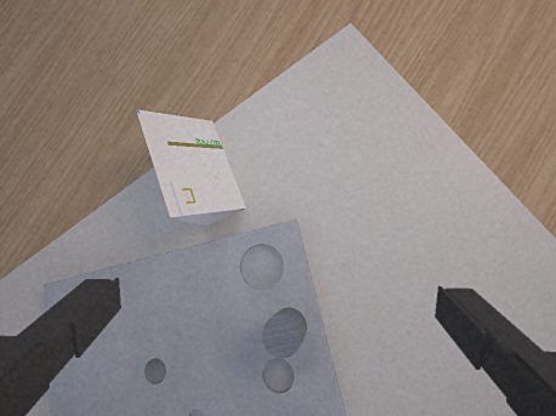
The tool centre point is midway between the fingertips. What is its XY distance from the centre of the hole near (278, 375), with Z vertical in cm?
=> 6.0cm
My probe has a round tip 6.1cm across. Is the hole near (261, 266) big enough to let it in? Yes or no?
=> No
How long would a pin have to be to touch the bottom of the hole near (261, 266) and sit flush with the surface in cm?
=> 0.4cm
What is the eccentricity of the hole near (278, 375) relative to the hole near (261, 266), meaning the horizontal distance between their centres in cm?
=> 6.6cm
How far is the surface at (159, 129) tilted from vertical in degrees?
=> 31°
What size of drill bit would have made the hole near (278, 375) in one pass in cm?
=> 2.0cm
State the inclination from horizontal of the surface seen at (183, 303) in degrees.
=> 0°
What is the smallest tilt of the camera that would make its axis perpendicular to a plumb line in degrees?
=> 77°
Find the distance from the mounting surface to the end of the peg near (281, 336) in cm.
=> 2.9cm
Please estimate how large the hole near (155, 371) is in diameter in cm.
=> 1.6cm
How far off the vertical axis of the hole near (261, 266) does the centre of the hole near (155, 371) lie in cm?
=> 9.7cm
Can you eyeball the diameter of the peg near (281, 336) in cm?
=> 2.2cm
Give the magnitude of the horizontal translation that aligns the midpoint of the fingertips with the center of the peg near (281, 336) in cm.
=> 3.1cm
